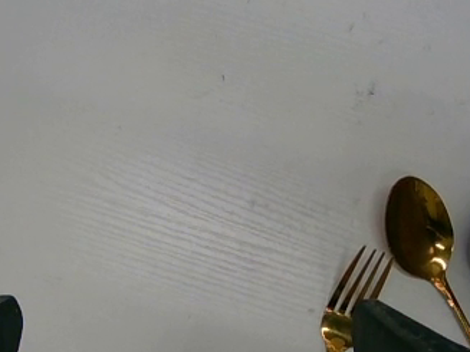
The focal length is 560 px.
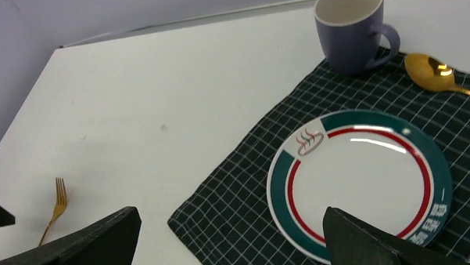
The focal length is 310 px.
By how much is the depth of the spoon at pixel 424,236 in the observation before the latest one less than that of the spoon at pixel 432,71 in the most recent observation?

0.055 m

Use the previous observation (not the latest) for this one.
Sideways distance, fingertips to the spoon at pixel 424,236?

Right by 0.132 m

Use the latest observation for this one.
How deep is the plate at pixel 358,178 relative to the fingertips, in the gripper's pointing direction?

0.152 m

